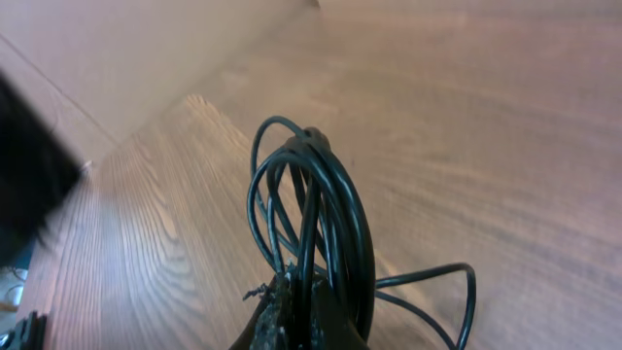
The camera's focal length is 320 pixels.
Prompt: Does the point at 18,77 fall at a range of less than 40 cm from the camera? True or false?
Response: false

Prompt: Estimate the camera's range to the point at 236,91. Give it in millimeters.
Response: roughly 670 mm

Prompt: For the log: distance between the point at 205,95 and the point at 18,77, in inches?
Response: roughly 13.9 in

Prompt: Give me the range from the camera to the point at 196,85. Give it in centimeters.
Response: roughly 80.1 cm

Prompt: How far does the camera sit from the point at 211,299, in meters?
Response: roughly 0.323 m

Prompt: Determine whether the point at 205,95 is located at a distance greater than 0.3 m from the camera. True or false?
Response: true

